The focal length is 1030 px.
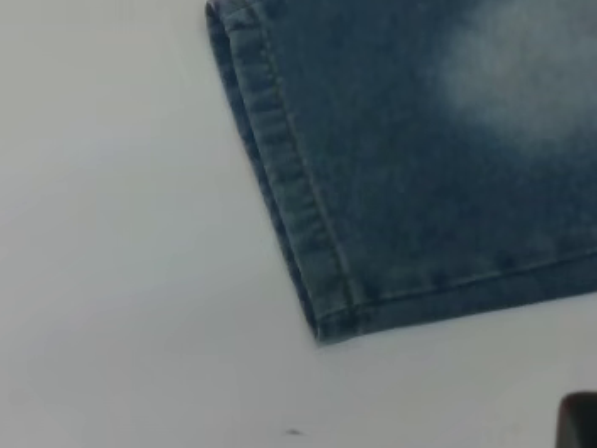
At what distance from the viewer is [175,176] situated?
18.21 inches

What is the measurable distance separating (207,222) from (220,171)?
0.084ft

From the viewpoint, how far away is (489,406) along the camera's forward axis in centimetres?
39.4

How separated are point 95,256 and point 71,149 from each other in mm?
58

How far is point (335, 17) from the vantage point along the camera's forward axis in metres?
0.483

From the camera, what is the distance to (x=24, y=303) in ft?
1.460

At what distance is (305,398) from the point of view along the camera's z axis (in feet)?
1.331

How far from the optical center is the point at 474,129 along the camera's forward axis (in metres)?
0.447

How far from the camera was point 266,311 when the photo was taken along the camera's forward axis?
1.395 feet

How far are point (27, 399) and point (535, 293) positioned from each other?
0.209 meters

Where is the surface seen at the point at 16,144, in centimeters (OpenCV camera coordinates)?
(-13.1, -3.7, 48.6)

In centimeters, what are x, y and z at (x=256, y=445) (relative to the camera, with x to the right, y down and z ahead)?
(-1.6, 8.6, 40.0)

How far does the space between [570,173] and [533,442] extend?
4.54 inches

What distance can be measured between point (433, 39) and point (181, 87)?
4.66 inches

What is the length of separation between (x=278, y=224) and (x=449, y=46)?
11.4 cm

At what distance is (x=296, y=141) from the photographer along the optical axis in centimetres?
45.9

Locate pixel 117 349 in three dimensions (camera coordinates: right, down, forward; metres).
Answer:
(-0.074, 0.052, 0.428)

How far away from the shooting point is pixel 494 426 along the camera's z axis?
0.390 meters
